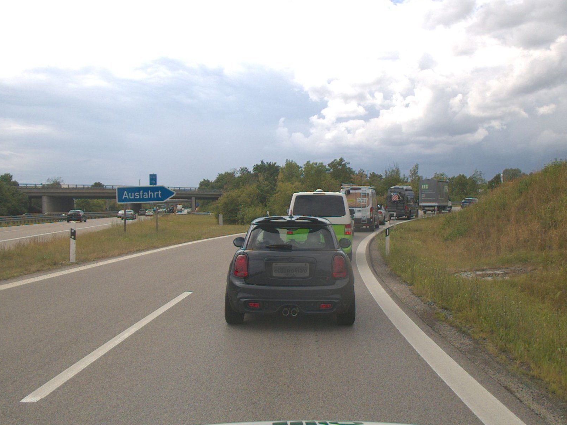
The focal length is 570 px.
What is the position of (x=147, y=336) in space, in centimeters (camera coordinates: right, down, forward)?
(-166, 144, 698)

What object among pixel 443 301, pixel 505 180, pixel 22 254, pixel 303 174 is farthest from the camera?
pixel 303 174

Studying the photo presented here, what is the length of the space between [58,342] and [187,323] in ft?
5.60

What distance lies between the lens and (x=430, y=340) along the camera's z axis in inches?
265

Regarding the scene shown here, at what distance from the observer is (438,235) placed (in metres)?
29.8

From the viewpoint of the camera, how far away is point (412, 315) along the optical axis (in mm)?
8407

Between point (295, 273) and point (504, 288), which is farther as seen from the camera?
point (504, 288)

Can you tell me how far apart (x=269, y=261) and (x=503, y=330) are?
2.99 m

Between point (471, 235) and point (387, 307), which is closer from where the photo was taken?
point (387, 307)

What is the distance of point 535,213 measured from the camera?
17.9 m

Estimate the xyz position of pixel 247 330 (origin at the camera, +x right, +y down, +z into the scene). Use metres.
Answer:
(-0.46, 1.43, 7.25)

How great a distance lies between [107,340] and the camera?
22.2ft

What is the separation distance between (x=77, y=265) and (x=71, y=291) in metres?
4.43

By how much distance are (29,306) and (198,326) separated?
3127 mm

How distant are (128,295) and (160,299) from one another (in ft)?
2.21

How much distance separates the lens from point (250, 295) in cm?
720

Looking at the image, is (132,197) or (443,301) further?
(132,197)

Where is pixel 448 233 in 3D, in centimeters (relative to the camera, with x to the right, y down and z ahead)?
(759, 90, 2620)

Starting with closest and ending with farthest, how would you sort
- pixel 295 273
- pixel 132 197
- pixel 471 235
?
pixel 295 273, pixel 471 235, pixel 132 197

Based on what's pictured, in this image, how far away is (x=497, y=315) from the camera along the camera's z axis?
276 inches

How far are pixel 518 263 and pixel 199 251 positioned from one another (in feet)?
33.3

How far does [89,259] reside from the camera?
16.2 meters

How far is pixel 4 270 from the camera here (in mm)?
13111
